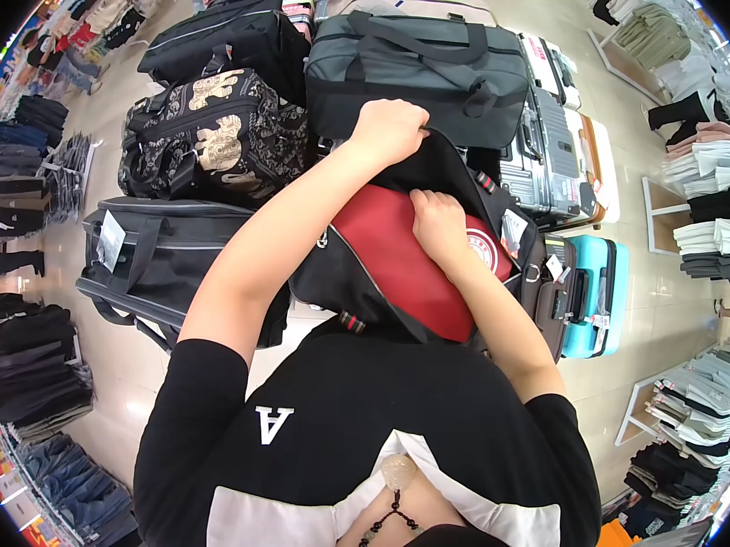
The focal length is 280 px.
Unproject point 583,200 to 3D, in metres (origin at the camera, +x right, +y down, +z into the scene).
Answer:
(0.684, -0.231, 0.657)

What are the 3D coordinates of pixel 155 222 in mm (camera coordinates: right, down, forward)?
(-306, -76, 319)

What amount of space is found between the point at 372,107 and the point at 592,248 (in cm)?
82.6

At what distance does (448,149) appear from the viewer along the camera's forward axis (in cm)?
33.9

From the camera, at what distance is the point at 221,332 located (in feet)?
0.676

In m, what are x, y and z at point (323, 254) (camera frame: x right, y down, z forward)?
(-0.059, -0.026, 0.394)

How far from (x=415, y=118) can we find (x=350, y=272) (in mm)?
219

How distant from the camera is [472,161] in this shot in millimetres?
665

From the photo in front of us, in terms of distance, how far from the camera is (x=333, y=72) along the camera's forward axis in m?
0.411

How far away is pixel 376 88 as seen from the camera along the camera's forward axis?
432mm

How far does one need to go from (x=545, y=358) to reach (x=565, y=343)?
62.4cm

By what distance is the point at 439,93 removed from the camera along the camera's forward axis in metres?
0.424

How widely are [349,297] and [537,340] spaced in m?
0.262

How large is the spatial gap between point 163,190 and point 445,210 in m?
0.518

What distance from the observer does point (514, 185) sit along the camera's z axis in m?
0.627

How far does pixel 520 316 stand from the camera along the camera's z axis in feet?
1.015

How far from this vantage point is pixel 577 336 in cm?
67.9
